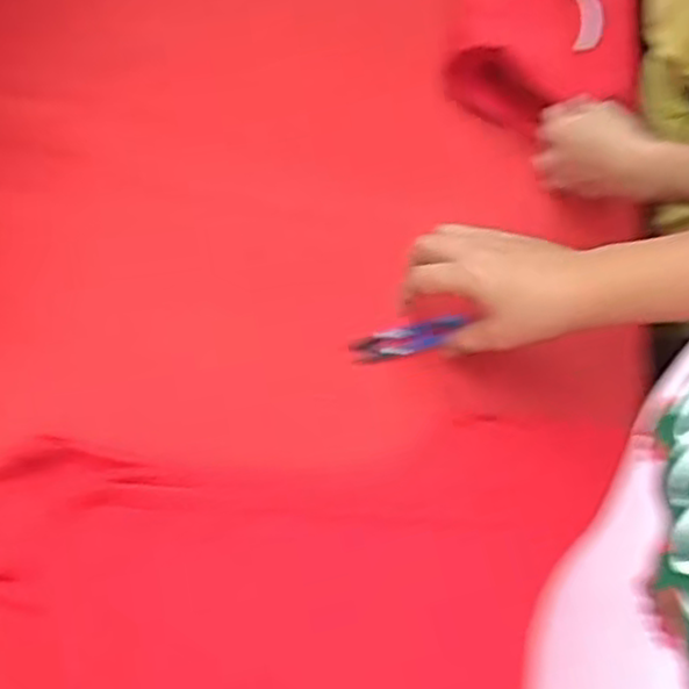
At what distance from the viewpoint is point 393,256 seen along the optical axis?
2.506 ft

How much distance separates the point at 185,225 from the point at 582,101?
379 millimetres

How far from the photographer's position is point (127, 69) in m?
0.86

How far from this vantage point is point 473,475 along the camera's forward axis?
24.81 inches

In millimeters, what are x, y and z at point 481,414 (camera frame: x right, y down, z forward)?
(105, 53, 644)

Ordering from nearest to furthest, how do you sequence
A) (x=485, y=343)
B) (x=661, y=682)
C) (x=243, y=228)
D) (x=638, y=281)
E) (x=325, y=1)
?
(x=661, y=682)
(x=638, y=281)
(x=485, y=343)
(x=243, y=228)
(x=325, y=1)

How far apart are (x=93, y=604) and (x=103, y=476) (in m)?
0.09

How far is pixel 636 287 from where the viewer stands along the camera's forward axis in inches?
22.29

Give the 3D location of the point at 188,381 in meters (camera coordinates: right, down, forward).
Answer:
(-0.121, 0.029, 0.677)

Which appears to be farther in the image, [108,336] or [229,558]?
[108,336]

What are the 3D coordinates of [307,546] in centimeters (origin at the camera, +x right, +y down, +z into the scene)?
(-2.5, 14.2, 60.5)

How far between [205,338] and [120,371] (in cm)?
7.4

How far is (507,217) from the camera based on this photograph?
0.79m

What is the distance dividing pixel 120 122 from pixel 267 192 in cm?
16.2

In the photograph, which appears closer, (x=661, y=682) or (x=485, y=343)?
(x=661, y=682)

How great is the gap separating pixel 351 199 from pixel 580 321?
0.30 meters

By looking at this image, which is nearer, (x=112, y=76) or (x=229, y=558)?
(x=229, y=558)

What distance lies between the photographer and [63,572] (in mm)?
568

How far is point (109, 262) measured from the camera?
745 millimetres

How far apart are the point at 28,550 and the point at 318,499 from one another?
0.19m

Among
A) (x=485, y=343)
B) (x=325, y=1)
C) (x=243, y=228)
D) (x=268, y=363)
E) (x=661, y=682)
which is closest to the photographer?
(x=661, y=682)

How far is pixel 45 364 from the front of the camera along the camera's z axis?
26.38 inches

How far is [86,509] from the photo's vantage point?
588 mm
